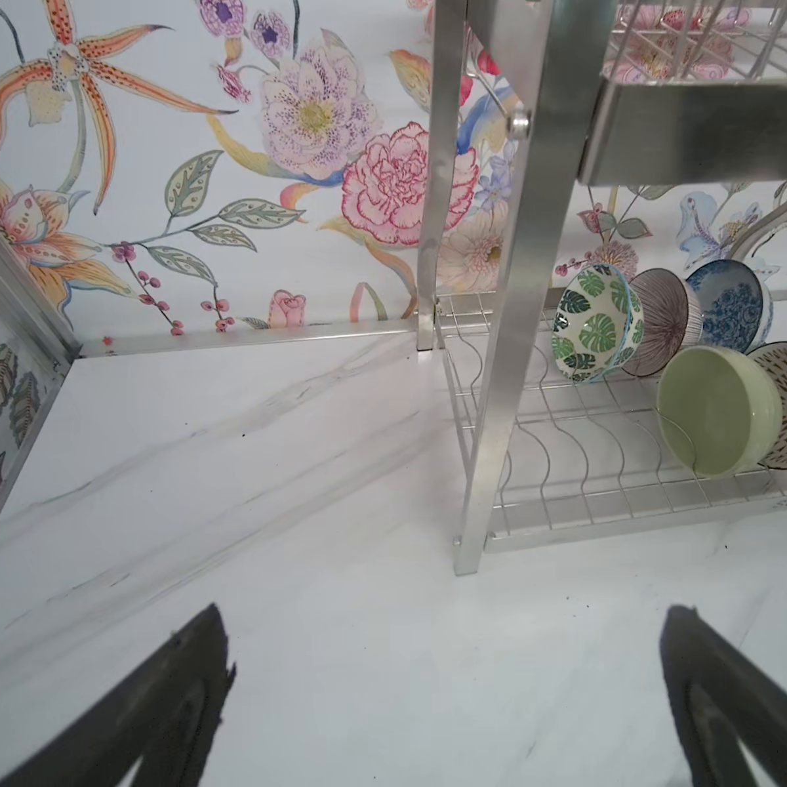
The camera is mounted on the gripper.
Query: Would a small pan to the left move the green bowl at x=716, y=391 closer to the edge of the picture?
Result: yes
Query: Which half of the photo would you search to find the green bowl at x=716, y=391, left or right?
Result: right
